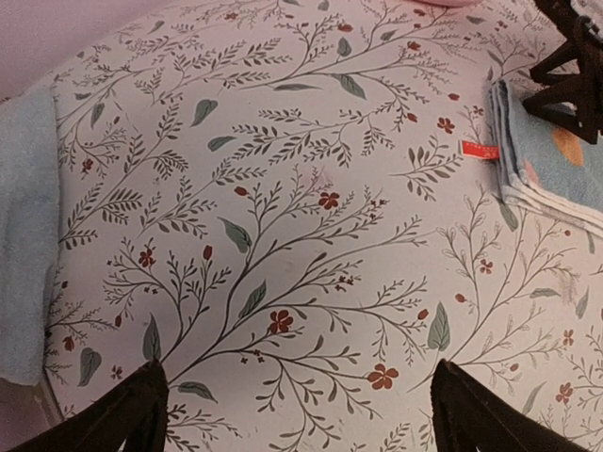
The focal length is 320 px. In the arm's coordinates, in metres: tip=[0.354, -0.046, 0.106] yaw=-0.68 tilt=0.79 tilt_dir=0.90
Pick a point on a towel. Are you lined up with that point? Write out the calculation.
Towel: at (28, 117)
Going straight down, the gripper lands at: (302, 359)
Error right in the image: about -0.282 m
Error up in the image: about 0.202 m
Image right, in the arm's axes = (cos(yaw), sin(yaw)) = (cos(-0.68), sin(-0.68)) = (0.778, -0.629)
Image up, in the arm's axes = (-sin(yaw), cos(yaw)) = (0.629, 0.778)
Move = error right * image right + error up * image up = -0.282 * (0.778, -0.629) + 0.202 * (0.629, 0.778) = (-0.092, 0.335) m
Target = tip + move = (0.354, -0.046) + (-0.092, 0.335) = (0.262, 0.289) m
Length of the move = sqrt((-0.092)^2 + 0.335^2) = 0.347 m
Lined up (within 0.02 m)? 0.347 >= 0.02, so no
